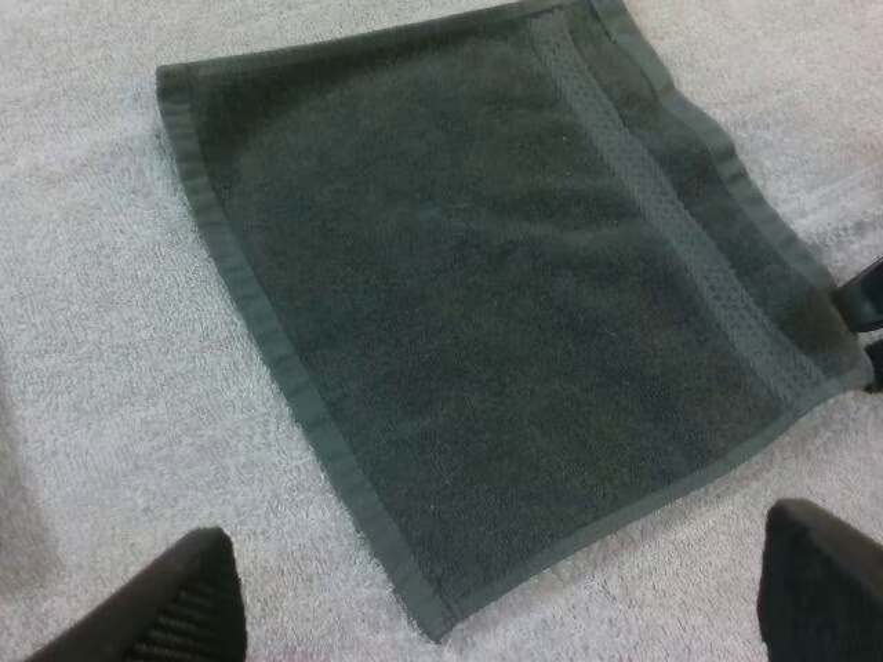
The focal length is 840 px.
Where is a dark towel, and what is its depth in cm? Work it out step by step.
Position in the image: (531, 309)
Edges: (380, 34), (655, 508)
Apparent size = √((655 − 380)² + (508 − 34)²) = 548 px
Physical size ≈ 26.8 cm
Depth = focal length × physical size ÷ apparent size = 840 × 26.8 ÷ 548 = 41.1 cm
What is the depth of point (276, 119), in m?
0.397
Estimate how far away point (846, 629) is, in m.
0.079
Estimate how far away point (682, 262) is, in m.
0.412
